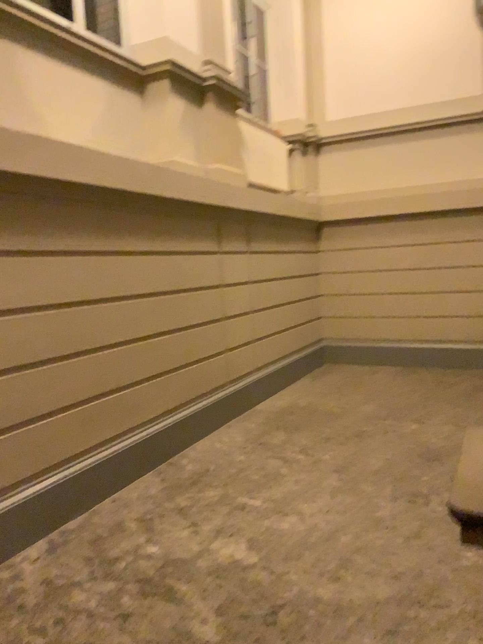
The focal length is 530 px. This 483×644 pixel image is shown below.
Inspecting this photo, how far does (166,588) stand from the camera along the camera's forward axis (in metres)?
2.38

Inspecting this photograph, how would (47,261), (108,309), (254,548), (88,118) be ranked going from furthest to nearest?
(88,118)
(108,309)
(47,261)
(254,548)

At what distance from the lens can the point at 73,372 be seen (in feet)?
10.6

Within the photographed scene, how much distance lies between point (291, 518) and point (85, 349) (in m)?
1.59

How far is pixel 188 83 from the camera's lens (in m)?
4.62

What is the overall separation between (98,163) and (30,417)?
158cm

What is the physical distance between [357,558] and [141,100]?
370 centimetres

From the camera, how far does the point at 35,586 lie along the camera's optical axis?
2451mm

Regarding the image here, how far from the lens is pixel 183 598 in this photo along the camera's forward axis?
7.52 ft

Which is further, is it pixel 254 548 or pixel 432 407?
pixel 432 407

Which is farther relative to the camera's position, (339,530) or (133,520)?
(133,520)

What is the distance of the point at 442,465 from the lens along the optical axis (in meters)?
3.55

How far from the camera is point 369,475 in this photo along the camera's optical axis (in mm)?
3488

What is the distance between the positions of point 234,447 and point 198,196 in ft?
6.73

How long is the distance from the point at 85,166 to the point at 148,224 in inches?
31.2

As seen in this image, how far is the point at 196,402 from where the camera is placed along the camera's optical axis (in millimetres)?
4539

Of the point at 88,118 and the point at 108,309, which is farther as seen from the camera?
the point at 88,118

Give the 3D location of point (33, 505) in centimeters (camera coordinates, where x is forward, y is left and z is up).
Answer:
(287, 112, -102)

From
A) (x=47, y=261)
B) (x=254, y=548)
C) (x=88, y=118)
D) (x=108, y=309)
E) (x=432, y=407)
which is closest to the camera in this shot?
(x=254, y=548)

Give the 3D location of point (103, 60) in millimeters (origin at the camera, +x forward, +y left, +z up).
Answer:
(4000, 1027, 1905)

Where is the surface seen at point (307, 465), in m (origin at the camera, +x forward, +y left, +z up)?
(3.74, -0.47, -1.05)

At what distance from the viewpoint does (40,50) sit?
3490 millimetres

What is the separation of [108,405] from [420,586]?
84.4 inches
